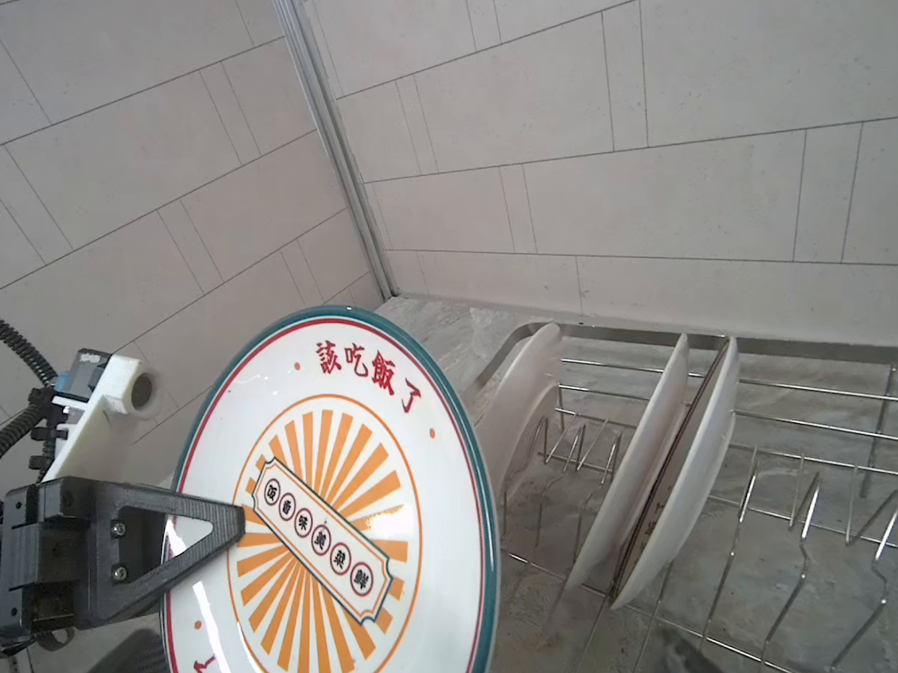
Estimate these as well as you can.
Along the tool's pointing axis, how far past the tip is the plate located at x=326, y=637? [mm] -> 80mm
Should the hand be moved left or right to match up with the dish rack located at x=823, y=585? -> right
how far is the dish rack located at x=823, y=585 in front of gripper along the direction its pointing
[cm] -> 17.6cm
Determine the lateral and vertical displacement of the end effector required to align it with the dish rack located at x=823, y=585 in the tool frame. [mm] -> right by 297mm, then down by 183mm
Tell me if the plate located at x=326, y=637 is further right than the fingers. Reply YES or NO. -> NO
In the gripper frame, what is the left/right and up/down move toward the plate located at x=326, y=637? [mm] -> left by 26mm, then down by 100mm
